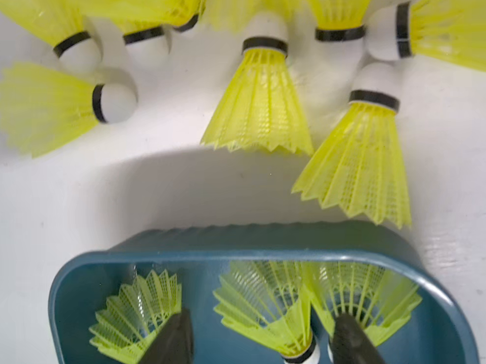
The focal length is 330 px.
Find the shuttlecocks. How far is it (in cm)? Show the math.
Location: (259, 105)
Opposite edges: (256, 149), (262, 12)
Size in pixels = √((262 − 256)² + (149 − 12)²) = 137 px
Physical size ≈ 7.2 cm
Distance from the camera = focal length × physical size ÷ size in pixels = 330 × 7.2 ÷ 137 = 17.3 cm
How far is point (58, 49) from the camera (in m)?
0.223
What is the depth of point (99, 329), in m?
0.230
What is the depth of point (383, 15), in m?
0.168
